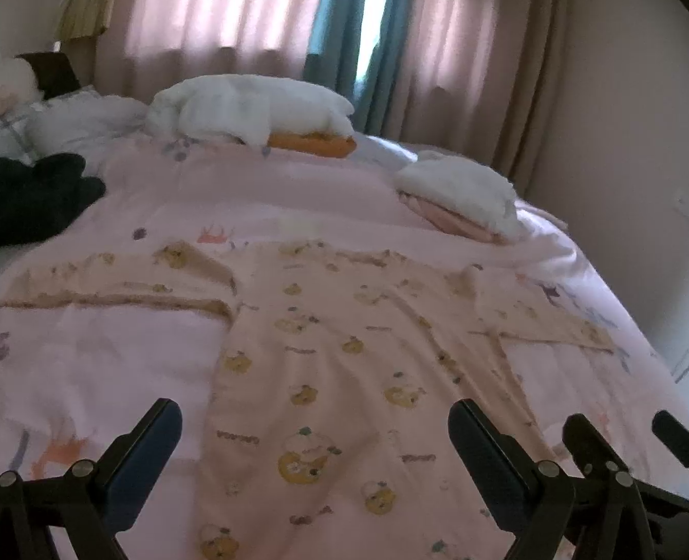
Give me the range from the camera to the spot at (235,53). around 105.8 cm
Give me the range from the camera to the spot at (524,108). around 122.7 cm
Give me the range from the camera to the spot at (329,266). around 44.9 cm
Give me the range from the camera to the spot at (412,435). around 24.4 cm
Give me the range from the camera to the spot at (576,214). around 117.1 cm
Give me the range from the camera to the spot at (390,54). around 110.4 cm
